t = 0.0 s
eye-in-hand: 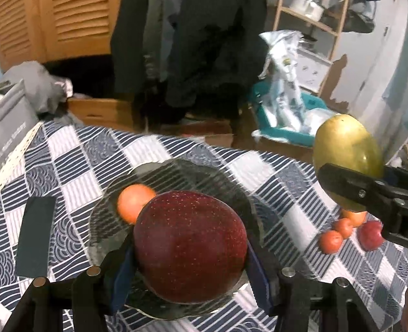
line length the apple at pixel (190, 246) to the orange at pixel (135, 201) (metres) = 0.206
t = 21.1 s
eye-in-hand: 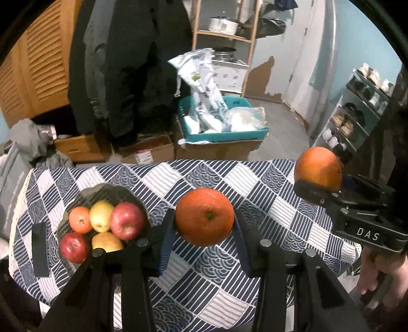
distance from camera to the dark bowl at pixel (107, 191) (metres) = 0.310
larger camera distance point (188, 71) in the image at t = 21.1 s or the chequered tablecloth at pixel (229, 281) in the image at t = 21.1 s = point (188, 71) in the image at t = 21.1 s
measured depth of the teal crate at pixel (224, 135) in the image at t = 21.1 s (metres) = 0.559
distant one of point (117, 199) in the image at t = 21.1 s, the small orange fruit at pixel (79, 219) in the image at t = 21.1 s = point (117, 199) in the image at t = 21.1 s
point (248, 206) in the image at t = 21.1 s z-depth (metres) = 0.372
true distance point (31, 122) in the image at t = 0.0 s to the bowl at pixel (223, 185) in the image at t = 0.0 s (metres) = 0.502
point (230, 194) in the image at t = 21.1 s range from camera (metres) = 0.384
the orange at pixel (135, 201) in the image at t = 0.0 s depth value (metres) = 0.265
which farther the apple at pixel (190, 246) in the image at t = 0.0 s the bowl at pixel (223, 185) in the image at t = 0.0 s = bowl
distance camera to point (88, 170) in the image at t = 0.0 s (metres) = 0.333
